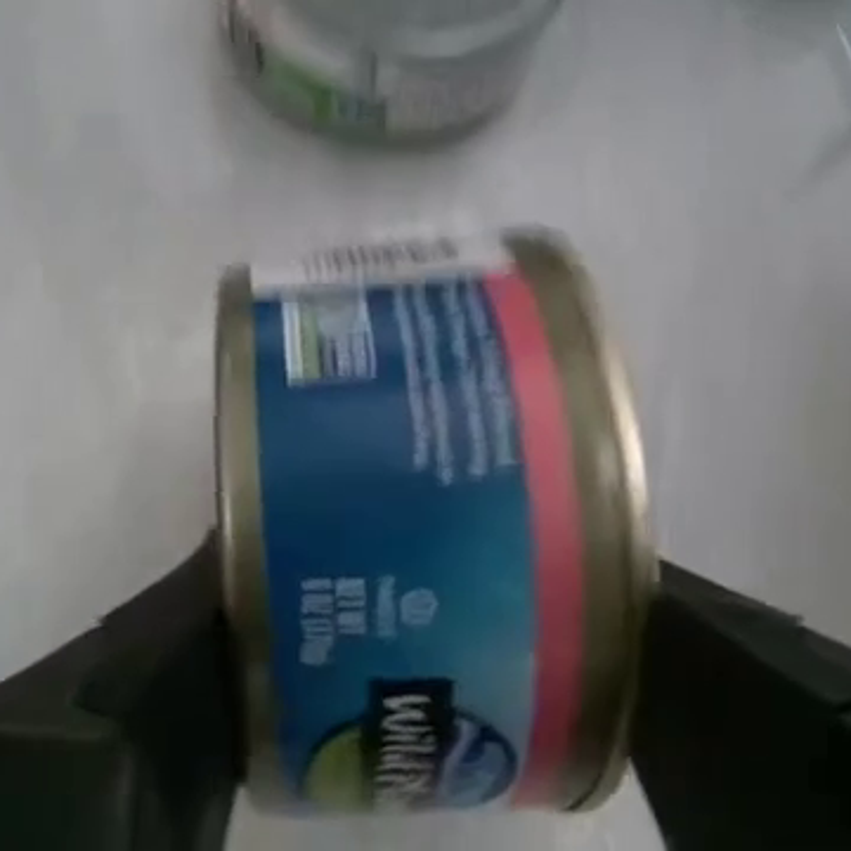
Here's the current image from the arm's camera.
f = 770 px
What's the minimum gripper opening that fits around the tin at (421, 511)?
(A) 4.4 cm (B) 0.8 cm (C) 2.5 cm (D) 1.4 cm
A

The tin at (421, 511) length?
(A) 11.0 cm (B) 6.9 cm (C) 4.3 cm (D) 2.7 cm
B

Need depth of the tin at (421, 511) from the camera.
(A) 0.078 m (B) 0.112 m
A

